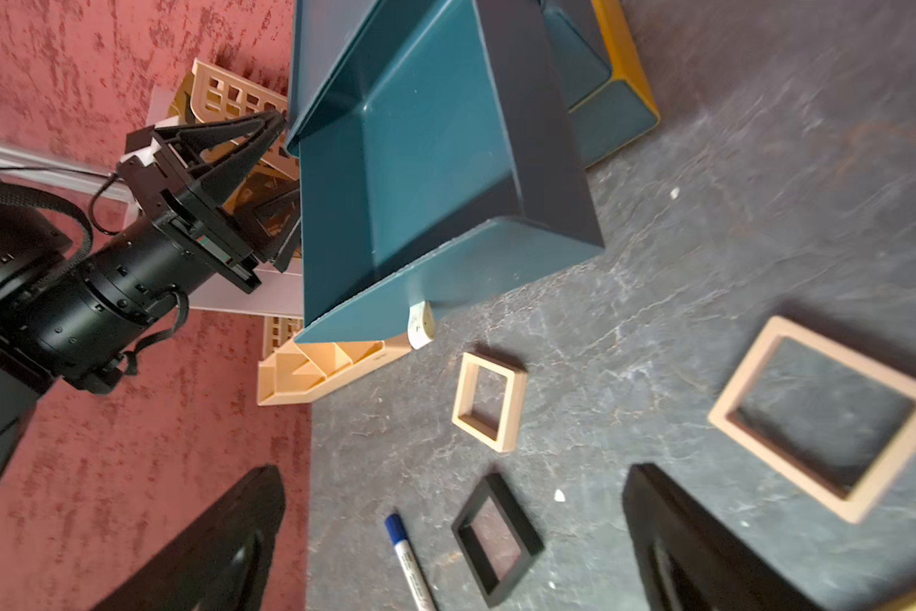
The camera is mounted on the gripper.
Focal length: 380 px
<question>Which way is the marker from the gripper, left or right?</question>
<answer>From what I can see, left.</answer>
<question>From this vantage point, how far off is the marker in millimetres?</question>
<answer>Its depth is about 449 mm.</answer>
<question>tell me up or down in the wrist image to point at the marker</question>
<answer>Go down to aim at the marker.</answer>
